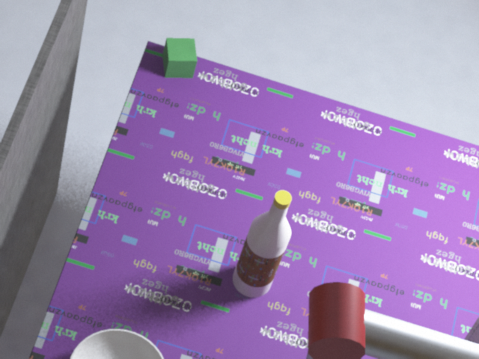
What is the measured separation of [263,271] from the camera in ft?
9.802

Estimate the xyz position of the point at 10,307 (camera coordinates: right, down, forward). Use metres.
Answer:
(-0.530, 0.295, 3.701)

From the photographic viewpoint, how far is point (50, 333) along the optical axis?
9.682 feet

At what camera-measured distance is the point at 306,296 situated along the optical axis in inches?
121.75

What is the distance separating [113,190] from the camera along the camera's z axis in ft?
10.318

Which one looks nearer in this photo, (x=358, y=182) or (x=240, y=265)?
(x=240, y=265)

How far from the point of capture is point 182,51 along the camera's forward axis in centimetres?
328.8

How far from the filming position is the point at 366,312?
7.767ft

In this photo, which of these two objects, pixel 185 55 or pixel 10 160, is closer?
pixel 10 160

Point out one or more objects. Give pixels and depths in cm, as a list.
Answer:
- bottle (263, 248): 292.1 cm

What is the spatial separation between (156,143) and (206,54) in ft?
3.515

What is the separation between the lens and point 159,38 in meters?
4.262

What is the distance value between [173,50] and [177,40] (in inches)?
1.07

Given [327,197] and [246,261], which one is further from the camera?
[327,197]

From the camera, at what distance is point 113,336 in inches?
115.33

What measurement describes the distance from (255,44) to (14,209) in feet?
4.181

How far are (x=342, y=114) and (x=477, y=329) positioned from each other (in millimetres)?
627

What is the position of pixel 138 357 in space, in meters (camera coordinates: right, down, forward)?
(-0.185, 0.326, 2.938)
